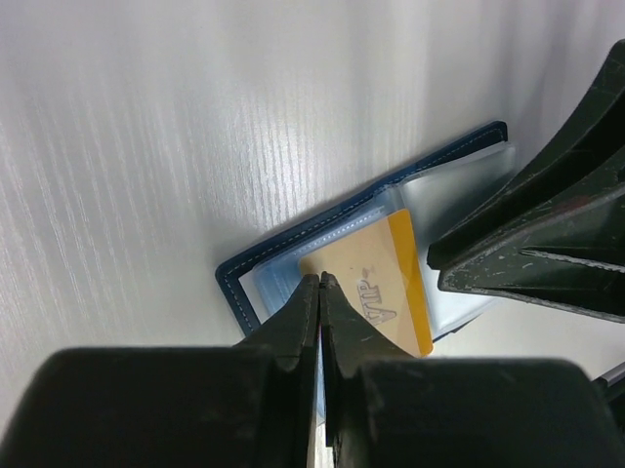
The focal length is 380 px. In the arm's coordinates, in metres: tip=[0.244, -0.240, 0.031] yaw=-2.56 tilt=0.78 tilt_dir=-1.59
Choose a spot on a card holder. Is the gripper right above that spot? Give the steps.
Card holder: at (235, 273)
Going straight down, the gripper lands at: (299, 269)
Error right in the picture ~ -0.028 m
Error up in the picture ~ 0.004 m
Picture right, in the arm's axes = (cos(yaw), sin(yaw)) = (cos(-2.56), sin(-2.56)) = (-0.836, -0.549)
Picture up, in the arm's axes = (-sin(yaw), cos(yaw)) = (0.549, -0.836)
Move = error right * picture right + error up * picture up = -0.028 * (-0.836, -0.549) + 0.004 * (0.549, -0.836) = (0.026, 0.012) m
New position = tip + move = (0.244, -0.240) + (0.026, 0.012) = (0.270, -0.228) m
Length of the move = sqrt(0.026**2 + 0.012**2) = 0.029 m
Lined up (within 0.02 m)? 0.029 >= 0.02, so no
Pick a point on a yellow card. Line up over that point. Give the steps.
Yellow card: at (374, 263)
Going straight down, the gripper lands at: (299, 269)
Error right in the picture ~ 0.030 m
Error up in the picture ~ 0.002 m
Picture right, in the arm's axes = (cos(yaw), sin(yaw)) = (cos(-2.56), sin(-2.56)) = (-0.836, -0.549)
Picture up, in the arm's axes = (-sin(yaw), cos(yaw)) = (0.549, -0.836)
Move = error right * picture right + error up * picture up = 0.030 * (-0.836, -0.549) + 0.002 * (0.549, -0.836) = (-0.024, -0.018) m
New position = tip + move = (0.244, -0.240) + (-0.024, -0.018) = (0.220, -0.258) m
Length of the move = sqrt((-0.024)**2 + (-0.018)**2) = 0.030 m
Already lined up (within 0.02 m)? 0.030 >= 0.02, so no
